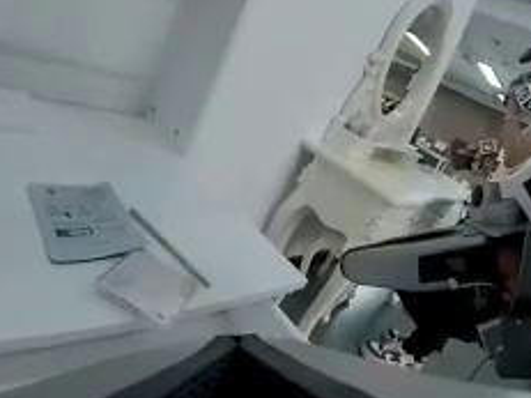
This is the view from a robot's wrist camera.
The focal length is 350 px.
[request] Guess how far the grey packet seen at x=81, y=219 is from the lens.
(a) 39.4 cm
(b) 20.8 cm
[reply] a
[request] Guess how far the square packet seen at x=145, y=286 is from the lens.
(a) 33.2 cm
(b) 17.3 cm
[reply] a
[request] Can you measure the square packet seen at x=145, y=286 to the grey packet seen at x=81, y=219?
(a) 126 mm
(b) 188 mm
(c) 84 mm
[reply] a
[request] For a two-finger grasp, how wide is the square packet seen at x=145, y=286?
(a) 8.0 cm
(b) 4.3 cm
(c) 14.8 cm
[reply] a
